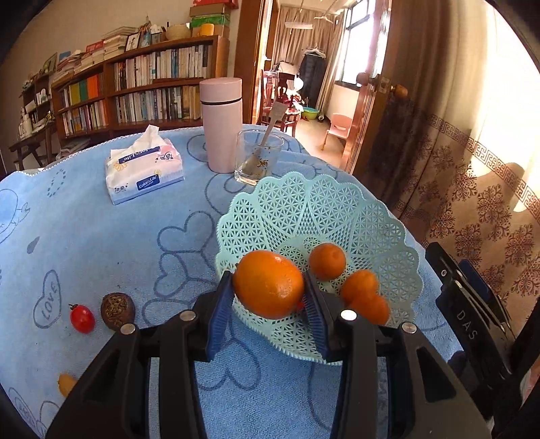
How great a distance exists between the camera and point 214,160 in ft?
1.092

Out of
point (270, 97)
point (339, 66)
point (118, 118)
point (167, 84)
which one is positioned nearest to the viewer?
point (167, 84)

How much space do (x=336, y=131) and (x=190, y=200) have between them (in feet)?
8.884

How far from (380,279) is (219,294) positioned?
195mm

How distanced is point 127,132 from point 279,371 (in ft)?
5.239

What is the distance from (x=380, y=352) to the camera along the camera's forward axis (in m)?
0.062

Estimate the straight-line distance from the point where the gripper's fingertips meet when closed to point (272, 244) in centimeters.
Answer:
11.2

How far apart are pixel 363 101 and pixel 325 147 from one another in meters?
1.543

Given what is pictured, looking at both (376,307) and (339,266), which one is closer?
(376,307)

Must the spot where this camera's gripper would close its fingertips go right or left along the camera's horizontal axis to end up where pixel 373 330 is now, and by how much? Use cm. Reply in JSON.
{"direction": "right", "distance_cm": 4.0}

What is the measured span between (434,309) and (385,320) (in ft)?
0.367

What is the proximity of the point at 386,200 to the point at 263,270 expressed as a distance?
3.548ft

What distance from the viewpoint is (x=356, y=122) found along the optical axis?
1330 mm

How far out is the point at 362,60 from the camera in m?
2.515

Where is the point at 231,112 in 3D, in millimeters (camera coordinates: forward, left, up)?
(273, 54, 162)

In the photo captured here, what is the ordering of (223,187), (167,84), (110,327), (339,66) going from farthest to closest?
1. (339,66)
2. (167,84)
3. (223,187)
4. (110,327)

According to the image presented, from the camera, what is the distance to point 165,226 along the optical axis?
241 mm

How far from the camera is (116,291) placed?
16.9cm

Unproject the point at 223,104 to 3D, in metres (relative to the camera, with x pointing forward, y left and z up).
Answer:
(0.257, 0.064, 0.169)

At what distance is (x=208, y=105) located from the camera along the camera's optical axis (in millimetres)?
259

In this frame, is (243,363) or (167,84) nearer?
(243,363)

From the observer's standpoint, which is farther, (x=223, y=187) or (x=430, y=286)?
(x=223, y=187)

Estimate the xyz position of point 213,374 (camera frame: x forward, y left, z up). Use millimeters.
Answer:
(137, 45, -127)

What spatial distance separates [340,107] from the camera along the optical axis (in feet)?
10.775

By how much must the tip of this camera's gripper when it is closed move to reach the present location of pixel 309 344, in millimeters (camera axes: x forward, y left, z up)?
(9, -33, -60)

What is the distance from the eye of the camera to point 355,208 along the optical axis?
0.834 feet

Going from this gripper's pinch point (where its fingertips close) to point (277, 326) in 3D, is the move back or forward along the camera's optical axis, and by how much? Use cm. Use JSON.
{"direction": "forward", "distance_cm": 2.4}
